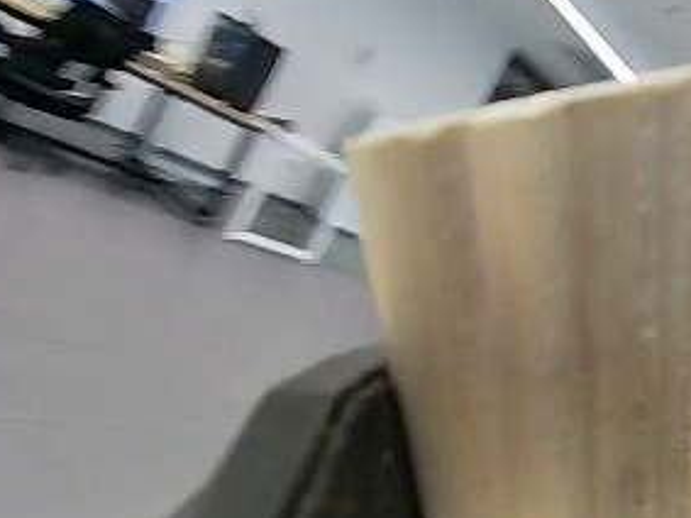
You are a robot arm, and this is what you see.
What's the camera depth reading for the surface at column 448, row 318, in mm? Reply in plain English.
The surface at column 448, row 318 is at a depth of 75 mm.
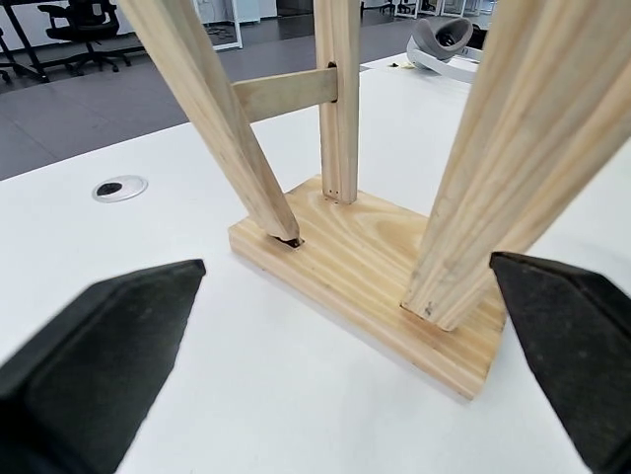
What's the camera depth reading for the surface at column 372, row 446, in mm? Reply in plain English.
The surface at column 372, row 446 is at a depth of 176 mm.
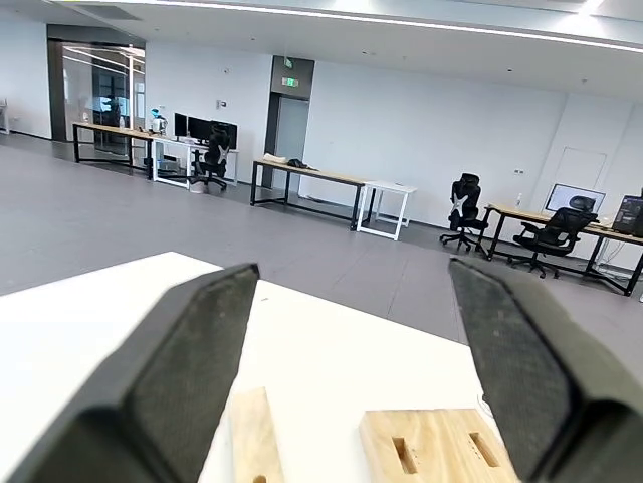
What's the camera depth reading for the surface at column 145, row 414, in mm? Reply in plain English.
The surface at column 145, row 414 is at a depth of 49 mm.
